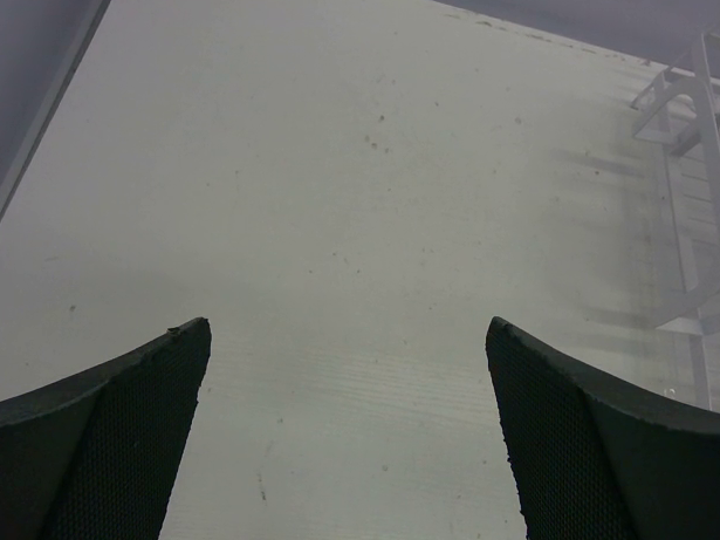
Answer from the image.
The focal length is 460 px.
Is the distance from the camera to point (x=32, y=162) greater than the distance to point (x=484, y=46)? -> nope
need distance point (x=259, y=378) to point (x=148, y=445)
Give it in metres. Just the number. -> 0.272
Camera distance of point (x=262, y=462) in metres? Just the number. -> 0.351
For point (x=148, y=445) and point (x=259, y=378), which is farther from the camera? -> point (x=259, y=378)
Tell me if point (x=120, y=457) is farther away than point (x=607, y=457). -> yep
